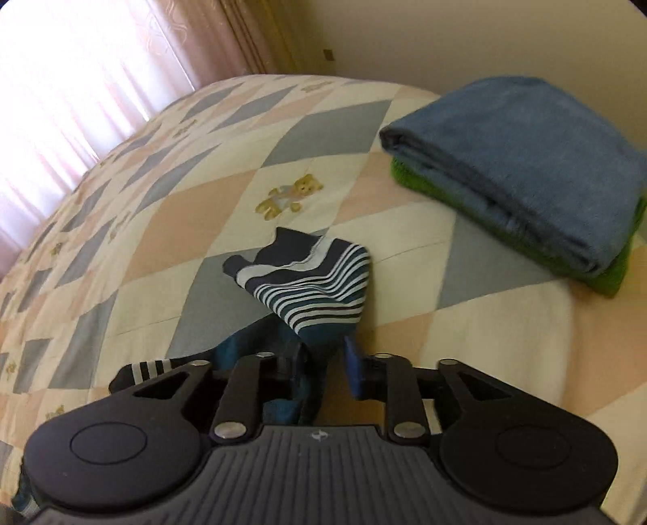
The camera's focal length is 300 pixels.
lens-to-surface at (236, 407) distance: 6.7 centimetres
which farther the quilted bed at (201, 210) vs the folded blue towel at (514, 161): the quilted bed
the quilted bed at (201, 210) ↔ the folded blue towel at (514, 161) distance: 34.6 centimetres
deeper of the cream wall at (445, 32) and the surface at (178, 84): the surface at (178, 84)
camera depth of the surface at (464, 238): 26.1 centimetres
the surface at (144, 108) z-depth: 125.0 centimetres
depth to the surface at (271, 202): 34.6 centimetres
